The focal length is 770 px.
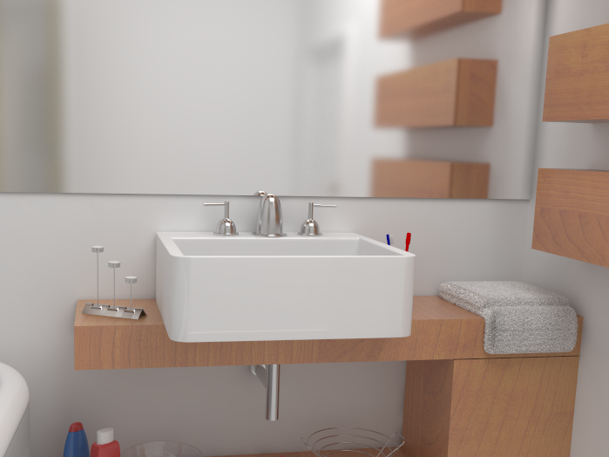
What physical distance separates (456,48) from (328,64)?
44 centimetres

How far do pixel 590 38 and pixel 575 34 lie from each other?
2.8 inches

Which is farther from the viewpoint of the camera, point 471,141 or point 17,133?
point 471,141

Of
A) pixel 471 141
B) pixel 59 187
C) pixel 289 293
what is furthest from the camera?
pixel 471 141

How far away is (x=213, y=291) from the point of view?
1925mm

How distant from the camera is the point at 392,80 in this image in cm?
255

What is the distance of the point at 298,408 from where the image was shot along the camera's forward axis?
2.61 m

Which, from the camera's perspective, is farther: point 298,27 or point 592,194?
point 298,27

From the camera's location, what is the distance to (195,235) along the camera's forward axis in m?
2.34

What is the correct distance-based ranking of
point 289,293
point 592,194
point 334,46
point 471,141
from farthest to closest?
point 471,141
point 334,46
point 592,194
point 289,293

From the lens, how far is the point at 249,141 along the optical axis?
2.45 m

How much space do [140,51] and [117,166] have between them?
0.35m

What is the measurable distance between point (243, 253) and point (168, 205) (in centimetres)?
29

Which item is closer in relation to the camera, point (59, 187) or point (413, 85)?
point (59, 187)

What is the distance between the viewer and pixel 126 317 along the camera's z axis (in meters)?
2.15

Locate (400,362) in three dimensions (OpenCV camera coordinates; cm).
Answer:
(33, 46, 268)

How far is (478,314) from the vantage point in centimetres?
238

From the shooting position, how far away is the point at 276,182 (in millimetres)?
2490

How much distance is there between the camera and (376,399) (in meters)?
2.68

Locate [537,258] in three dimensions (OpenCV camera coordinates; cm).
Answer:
(79, 10, 268)

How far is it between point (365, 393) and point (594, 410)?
0.72m

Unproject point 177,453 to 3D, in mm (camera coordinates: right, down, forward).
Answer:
(-405, 715, 2413)

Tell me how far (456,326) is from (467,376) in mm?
162
